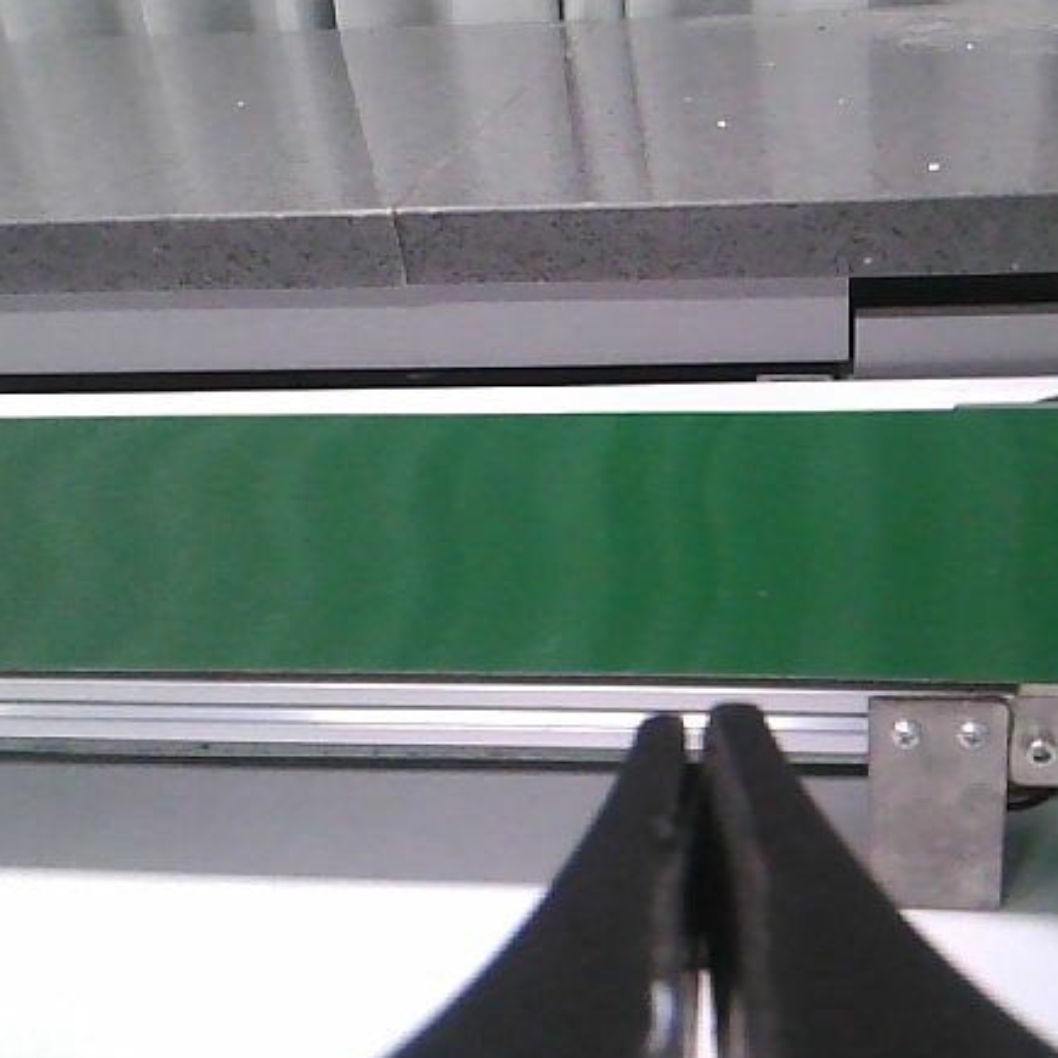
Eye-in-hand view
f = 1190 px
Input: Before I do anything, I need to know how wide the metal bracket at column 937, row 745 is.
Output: 3.3 centimeters
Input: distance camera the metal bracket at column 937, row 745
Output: 28.7 centimeters
